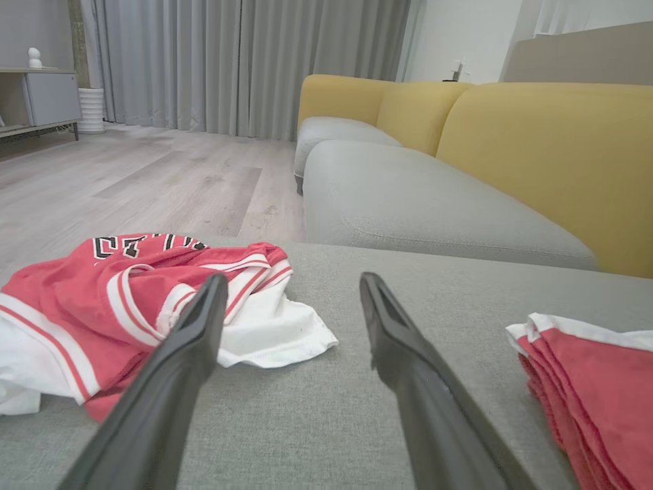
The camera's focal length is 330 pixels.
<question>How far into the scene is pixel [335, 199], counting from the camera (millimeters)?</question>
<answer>About 825 mm.</answer>
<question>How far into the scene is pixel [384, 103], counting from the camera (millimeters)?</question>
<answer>About 2648 mm.</answer>
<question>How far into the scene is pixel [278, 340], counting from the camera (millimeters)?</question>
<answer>About 248 mm.</answer>
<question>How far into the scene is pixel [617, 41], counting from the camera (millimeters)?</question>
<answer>About 1136 mm.</answer>
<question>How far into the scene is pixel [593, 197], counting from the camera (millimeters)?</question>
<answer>About 808 mm.</answer>
